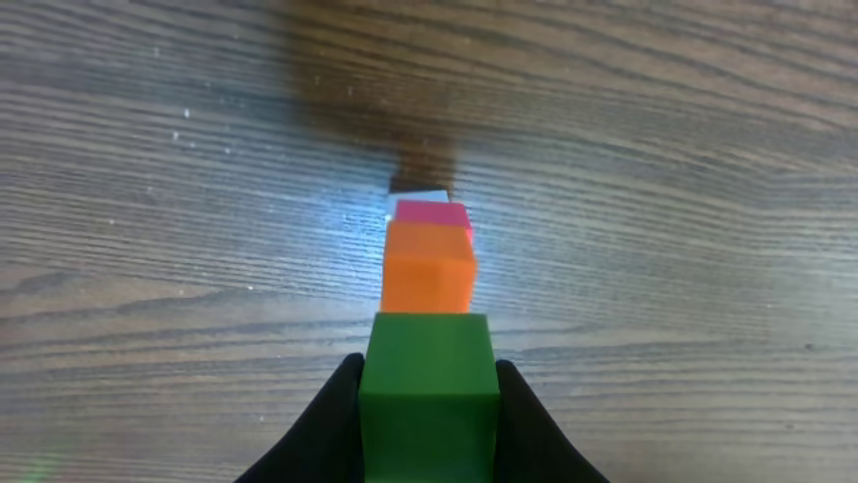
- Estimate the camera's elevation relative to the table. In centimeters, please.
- 18.3 centimeters
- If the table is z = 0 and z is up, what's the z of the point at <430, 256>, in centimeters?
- 7.0 centimeters
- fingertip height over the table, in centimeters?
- 10.5 centimeters
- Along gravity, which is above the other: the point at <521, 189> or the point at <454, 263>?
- the point at <454, 263>
